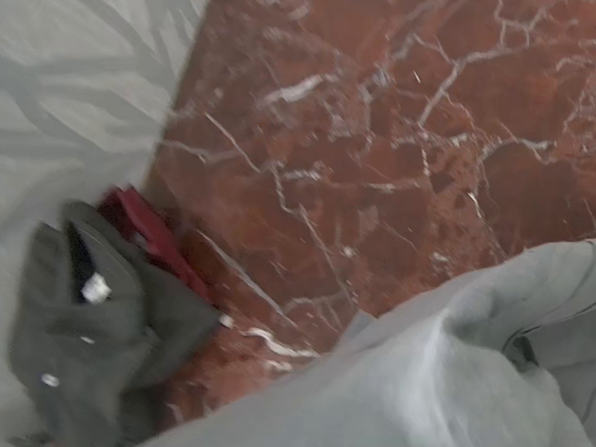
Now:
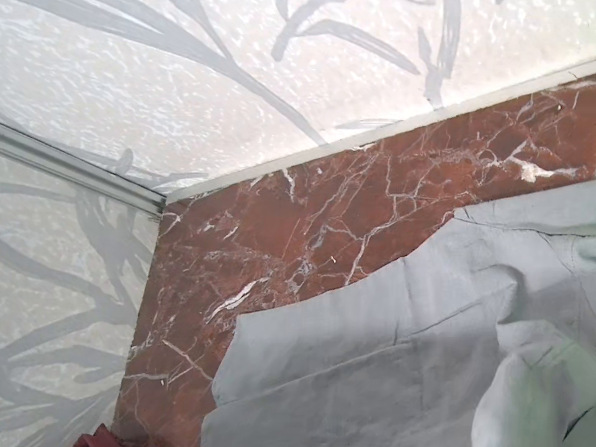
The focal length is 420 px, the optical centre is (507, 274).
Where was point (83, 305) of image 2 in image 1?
[119, 47]
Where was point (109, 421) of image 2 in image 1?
[138, 183]
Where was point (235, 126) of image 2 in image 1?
out of view
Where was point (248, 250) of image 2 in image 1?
[316, 39]
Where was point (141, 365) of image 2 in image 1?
[178, 133]
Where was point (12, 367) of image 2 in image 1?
[41, 91]
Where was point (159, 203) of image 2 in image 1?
out of view
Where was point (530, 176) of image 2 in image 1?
out of view
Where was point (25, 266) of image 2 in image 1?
out of view
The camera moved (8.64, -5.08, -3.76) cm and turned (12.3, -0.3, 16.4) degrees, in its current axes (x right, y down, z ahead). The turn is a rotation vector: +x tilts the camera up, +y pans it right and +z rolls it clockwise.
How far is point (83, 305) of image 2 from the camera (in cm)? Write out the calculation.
Match in image 1: (119, 47)
Lens distortion: small, but non-square pixels can throw off triangulation
Depth by eye ~ 67.7 cm
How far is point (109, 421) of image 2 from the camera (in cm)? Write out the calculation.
Match in image 1: (138, 183)
Lens distortion: small, but non-square pixels can throw off triangulation
Depth by eye ~ 63.0 cm
